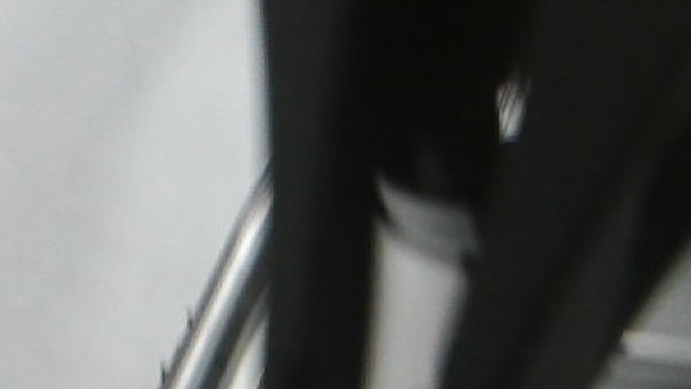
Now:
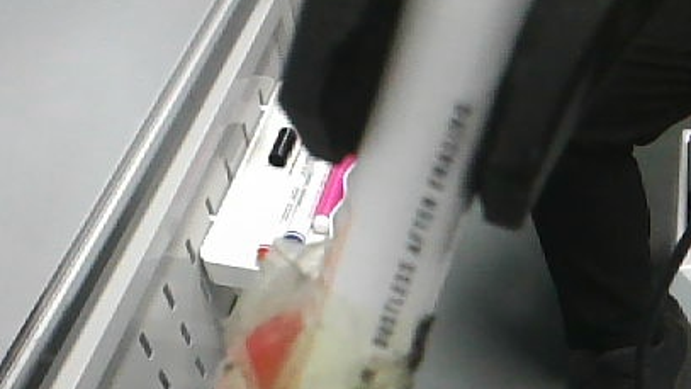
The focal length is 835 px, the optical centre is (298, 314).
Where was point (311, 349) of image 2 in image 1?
moved
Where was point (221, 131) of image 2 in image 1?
hidden
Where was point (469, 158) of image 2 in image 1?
moved
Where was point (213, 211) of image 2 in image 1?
hidden
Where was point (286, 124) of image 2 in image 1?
hidden
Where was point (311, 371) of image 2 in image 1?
moved
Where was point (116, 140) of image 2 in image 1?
hidden
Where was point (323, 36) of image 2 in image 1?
moved
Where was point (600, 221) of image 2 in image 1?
out of view
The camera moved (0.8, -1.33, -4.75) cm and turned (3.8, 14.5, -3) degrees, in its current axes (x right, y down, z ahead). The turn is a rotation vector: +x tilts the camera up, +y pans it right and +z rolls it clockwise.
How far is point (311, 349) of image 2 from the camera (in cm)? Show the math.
Match in image 1: it moved, so can't triangulate
Depth by eye: about 10.1 cm
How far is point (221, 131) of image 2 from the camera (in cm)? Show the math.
Match in image 1: hidden, so can't triangulate
Depth by eye: about 58.2 cm
